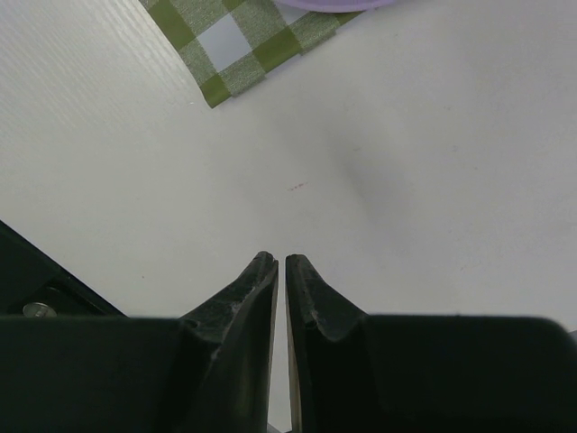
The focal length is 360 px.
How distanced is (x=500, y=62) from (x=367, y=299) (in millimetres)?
216

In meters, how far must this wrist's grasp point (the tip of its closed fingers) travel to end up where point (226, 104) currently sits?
0.128

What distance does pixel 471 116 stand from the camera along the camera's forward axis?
23.9 centimetres

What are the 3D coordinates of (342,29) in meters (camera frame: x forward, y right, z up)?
(0.209, 0.033, 0.109)

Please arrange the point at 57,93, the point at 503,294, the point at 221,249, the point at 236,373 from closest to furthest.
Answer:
the point at 236,373 → the point at 57,93 → the point at 221,249 → the point at 503,294

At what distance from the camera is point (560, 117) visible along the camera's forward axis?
24.1cm

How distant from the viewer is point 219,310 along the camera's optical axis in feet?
0.268

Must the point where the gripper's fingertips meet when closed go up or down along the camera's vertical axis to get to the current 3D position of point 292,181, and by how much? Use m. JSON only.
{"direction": "up", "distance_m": 0.042}

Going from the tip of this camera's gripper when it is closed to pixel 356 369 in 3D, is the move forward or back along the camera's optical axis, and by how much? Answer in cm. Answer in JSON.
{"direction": "back", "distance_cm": 11.5}

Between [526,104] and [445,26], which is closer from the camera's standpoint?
[445,26]

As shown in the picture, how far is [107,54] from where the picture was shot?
0.214m

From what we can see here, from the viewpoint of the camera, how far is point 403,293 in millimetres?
328

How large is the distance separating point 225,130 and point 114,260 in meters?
0.155

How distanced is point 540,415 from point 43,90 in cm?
28.0

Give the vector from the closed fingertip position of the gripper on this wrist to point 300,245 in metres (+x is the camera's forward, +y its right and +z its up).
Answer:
(0.147, 0.015, -0.008)

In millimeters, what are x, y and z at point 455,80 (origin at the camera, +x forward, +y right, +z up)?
(226, 109, 86)

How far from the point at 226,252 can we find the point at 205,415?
0.256 meters

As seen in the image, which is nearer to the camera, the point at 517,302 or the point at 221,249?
the point at 221,249

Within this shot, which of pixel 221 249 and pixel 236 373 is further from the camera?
pixel 221 249

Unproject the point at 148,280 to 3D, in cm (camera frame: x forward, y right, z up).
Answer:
(31.4, -12.3, -6.0)

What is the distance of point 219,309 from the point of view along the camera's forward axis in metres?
0.083

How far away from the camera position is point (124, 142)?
0.245 m

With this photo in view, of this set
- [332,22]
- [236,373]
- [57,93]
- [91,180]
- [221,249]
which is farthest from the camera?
[221,249]

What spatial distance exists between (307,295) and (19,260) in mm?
309

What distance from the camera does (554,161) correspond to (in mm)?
258

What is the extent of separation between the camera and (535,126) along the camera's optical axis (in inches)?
9.61

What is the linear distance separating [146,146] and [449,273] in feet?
0.897
